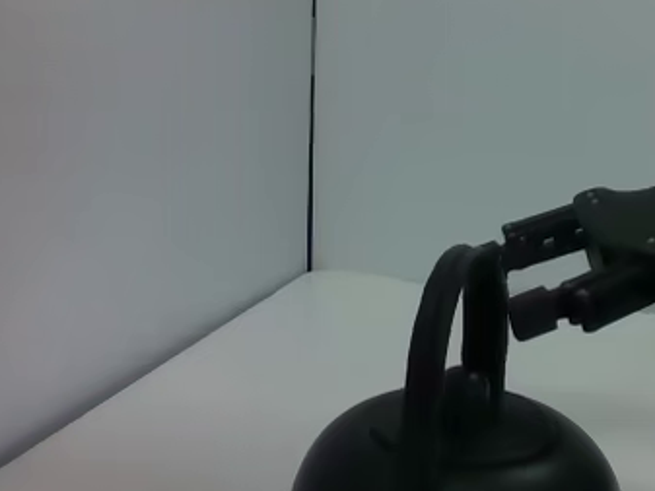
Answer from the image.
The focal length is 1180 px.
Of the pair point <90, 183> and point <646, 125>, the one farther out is point <646, 125>.
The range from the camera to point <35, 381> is 65.3 cm.
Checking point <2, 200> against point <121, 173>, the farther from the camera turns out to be point <121, 173>.
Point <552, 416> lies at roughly 47.5 cm from the camera.
